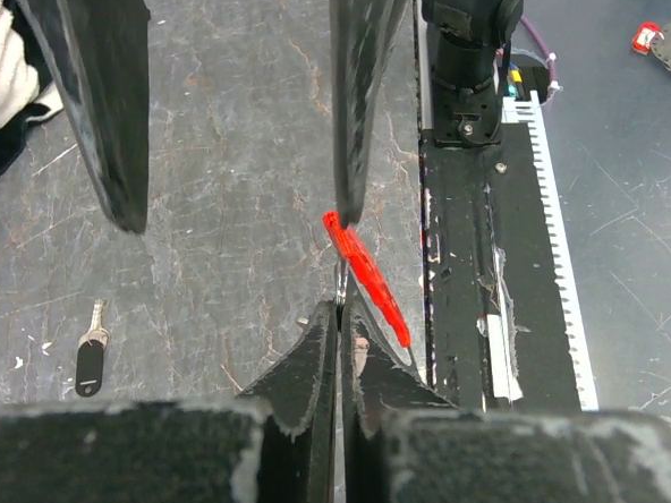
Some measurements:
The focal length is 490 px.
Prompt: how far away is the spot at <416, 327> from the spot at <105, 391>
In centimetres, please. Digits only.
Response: 26.4

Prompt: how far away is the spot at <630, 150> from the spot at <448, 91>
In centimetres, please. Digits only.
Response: 19.6

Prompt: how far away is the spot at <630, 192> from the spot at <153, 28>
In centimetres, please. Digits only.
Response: 59.3

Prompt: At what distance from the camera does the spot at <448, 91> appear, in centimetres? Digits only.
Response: 52.7

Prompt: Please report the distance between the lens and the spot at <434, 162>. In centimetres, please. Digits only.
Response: 50.0

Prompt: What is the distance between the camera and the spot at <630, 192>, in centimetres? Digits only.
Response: 46.6

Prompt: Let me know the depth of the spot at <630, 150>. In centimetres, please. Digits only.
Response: 49.0

